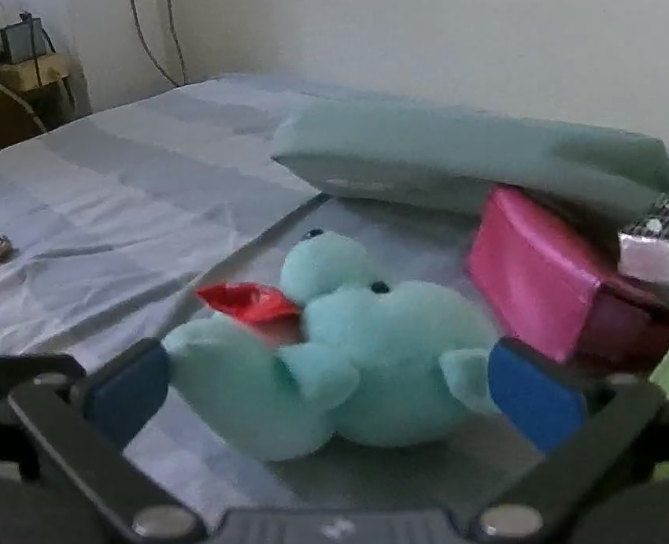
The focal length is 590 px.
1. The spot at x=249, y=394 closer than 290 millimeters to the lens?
yes
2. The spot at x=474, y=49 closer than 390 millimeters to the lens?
no
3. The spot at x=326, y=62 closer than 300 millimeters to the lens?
no
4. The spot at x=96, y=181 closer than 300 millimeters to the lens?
no
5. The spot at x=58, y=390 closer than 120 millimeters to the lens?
yes
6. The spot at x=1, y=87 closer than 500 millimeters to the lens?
no
